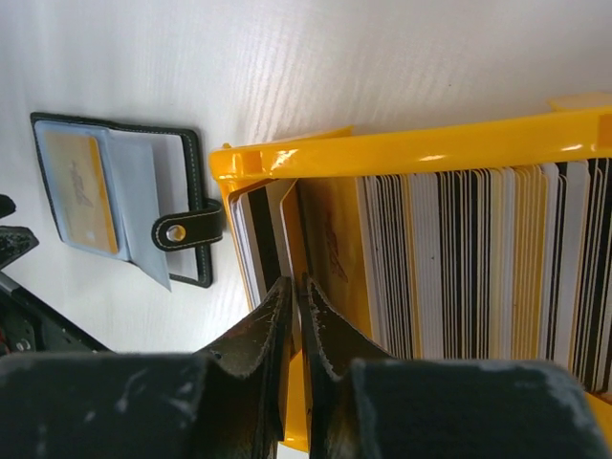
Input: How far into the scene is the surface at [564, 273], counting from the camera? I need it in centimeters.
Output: 14.2 centimeters
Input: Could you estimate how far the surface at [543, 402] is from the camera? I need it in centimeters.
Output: 3.2 centimeters
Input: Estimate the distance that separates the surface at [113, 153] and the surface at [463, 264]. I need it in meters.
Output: 0.218 meters
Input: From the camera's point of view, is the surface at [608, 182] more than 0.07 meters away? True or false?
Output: True
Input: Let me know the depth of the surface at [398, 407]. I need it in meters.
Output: 0.031 meters
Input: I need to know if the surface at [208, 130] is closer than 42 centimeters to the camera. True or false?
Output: True
